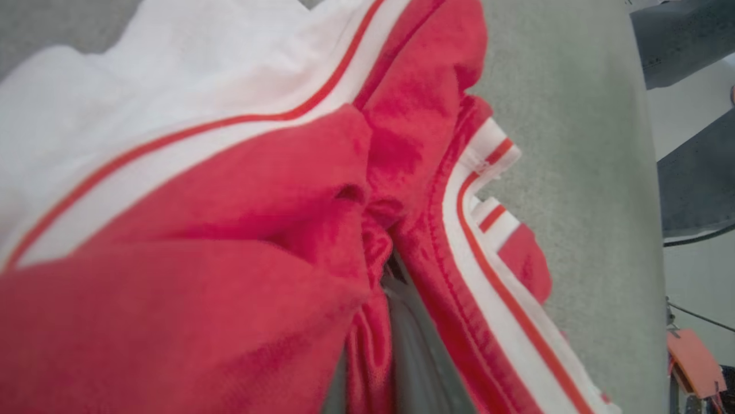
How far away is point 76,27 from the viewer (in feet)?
0.297
